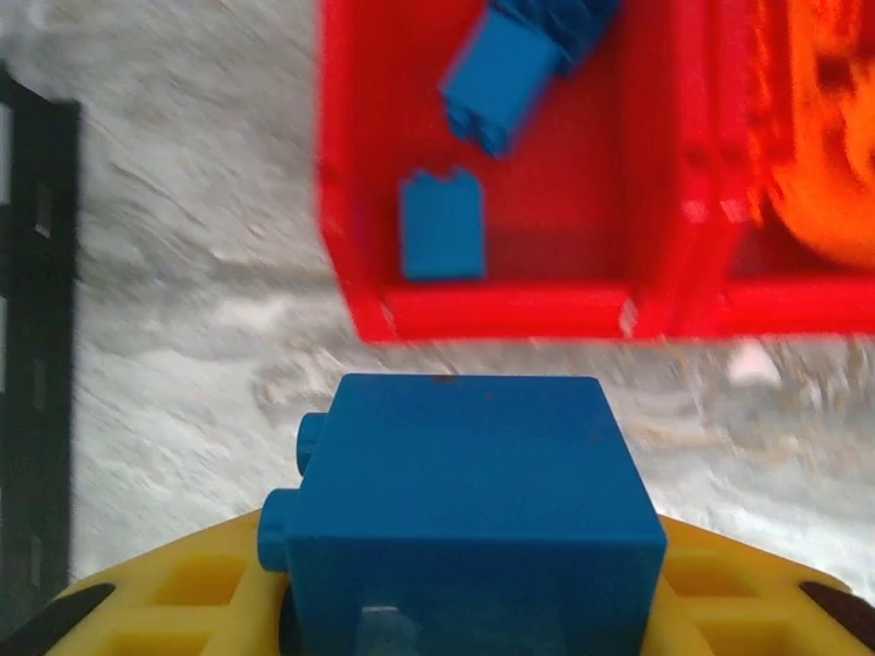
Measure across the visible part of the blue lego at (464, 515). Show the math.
True span ≈ 4.4 cm
Edge pixels: (261, 515), (655, 515)
Span in pixels = 655 - 261 = 394 px
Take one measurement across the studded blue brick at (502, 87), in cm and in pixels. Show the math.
True span ≈ 3.7 cm
Edge pixels: (455, 59), (535, 106)
Span in pixels = √((535 - 455)² + (106 - 59)²) = 93 px
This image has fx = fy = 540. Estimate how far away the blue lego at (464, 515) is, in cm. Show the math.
Distance = focal length · true span / span in pixels = 540 · 4.4 / 394 = 6.0 cm
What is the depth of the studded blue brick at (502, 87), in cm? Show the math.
Distance = focal length · true span / span in pixels = 540 · 3.7 / 93 = 21.5 cm
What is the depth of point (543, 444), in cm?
6.8
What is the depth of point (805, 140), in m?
0.188
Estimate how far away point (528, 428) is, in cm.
7.1
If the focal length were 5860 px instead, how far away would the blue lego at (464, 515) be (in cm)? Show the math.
Distance = focal length · true span / span in pixels = 5860 · 4.4 / 394 = 65.4 cm
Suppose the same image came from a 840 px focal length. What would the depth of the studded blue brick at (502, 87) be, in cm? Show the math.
Distance = focal length · true span / span in pixels = 840 · 3.7 / 93 = 33.4 cm
